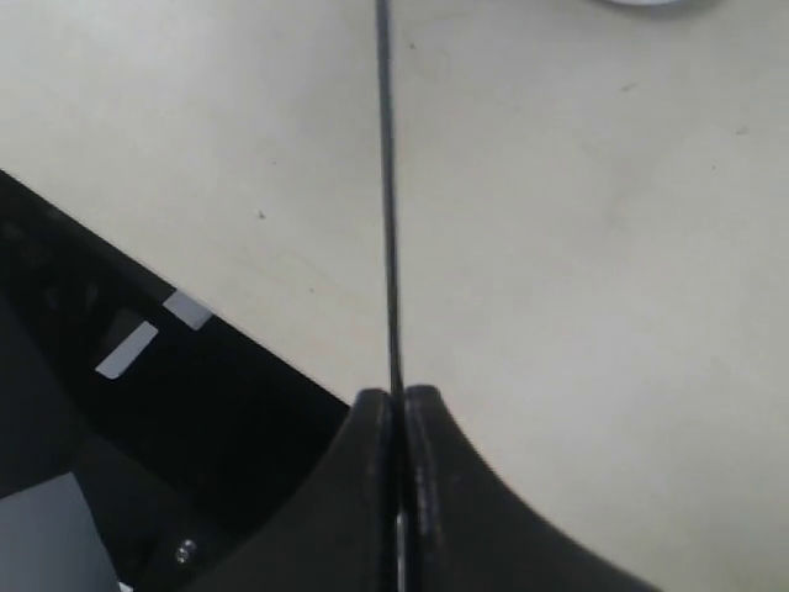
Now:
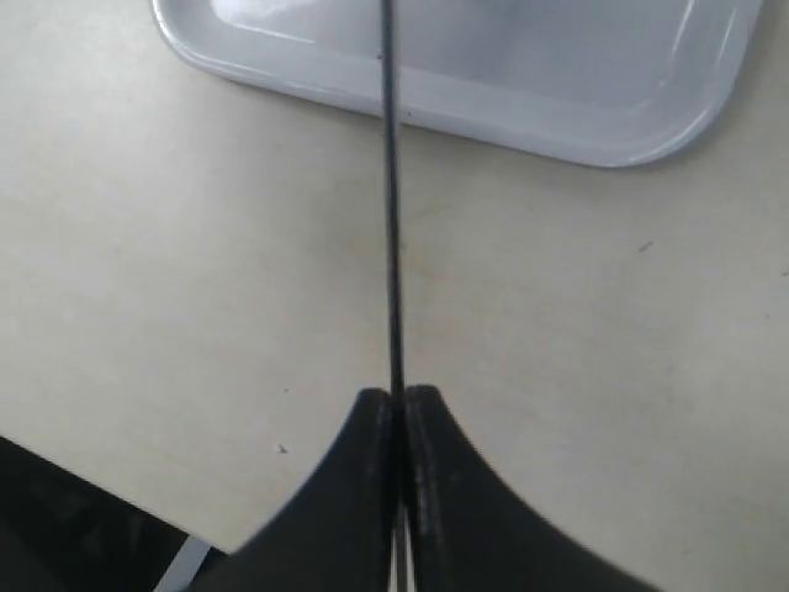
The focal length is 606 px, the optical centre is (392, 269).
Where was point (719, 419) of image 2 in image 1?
[663, 240]
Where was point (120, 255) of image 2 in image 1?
out of view
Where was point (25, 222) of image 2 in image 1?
out of view
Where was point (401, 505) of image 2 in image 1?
on the gripper
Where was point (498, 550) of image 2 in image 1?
on the gripper
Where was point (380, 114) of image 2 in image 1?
out of view
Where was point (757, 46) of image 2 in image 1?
out of view
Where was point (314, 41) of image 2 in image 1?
out of view
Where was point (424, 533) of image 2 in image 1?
on the gripper
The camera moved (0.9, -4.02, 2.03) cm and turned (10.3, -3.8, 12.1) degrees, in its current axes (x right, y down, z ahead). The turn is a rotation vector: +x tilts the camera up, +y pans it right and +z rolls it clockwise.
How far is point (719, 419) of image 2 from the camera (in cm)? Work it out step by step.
Match in image 1: (663, 240)
Lens distortion: small
Without the rotation = (663, 240) rotated by (-10.3, 3.8, -12.1) degrees = (711, 287)
Disparity in y = 287 − 419 = -132 px
Pixels from centre = 287 − 269 = 18 px
Depth = (focal length × move down − pixels from centre × move ahead) / disparity = (606 × (-4.02) − 18 × 2.03) / (-132) = (-2436.12 − 36.54) / (-132) = -2472.66 / (-132) = 18.7 cm
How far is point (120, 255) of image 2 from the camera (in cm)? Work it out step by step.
Match in image 1: out of view, so can't triangulate
Depth by eye ≈ 24.2 cm
